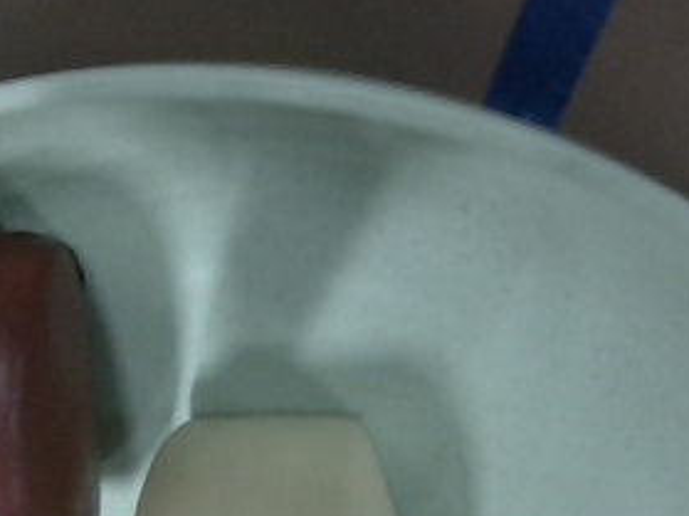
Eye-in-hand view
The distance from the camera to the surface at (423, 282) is 16 centimeters.
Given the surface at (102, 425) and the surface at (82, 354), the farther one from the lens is the surface at (102, 425).
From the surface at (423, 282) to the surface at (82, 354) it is 5 centimeters.
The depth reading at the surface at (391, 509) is 17 centimeters.
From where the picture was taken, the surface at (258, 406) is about 18 centimeters away.
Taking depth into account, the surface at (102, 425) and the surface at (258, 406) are 3 centimeters apart.
